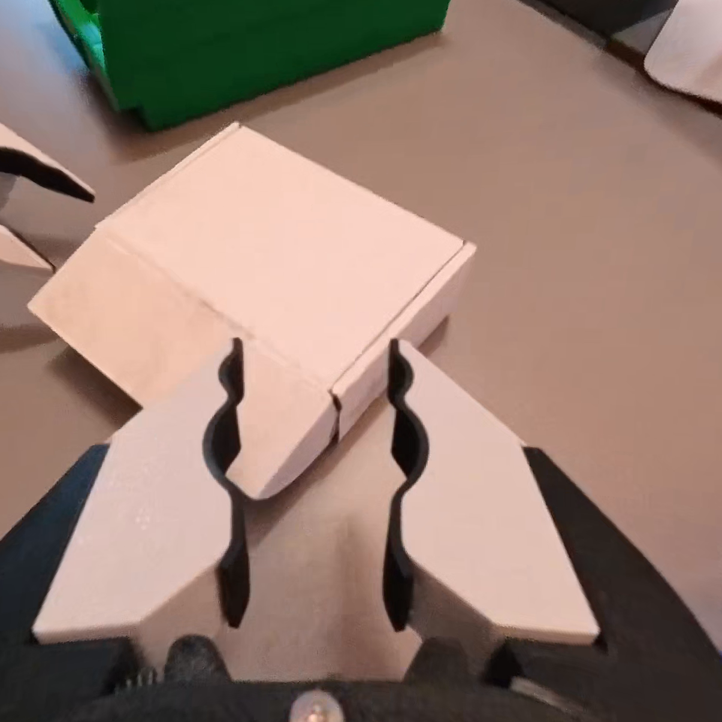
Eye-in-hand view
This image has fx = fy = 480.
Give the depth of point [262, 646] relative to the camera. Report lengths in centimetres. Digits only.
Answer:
18.9
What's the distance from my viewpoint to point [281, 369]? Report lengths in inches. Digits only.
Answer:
7.7
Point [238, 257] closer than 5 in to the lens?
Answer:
No.
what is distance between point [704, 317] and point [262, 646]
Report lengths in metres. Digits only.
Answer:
0.288
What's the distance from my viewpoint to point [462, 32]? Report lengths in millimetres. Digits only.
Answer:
437
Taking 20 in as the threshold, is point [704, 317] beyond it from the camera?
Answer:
No.
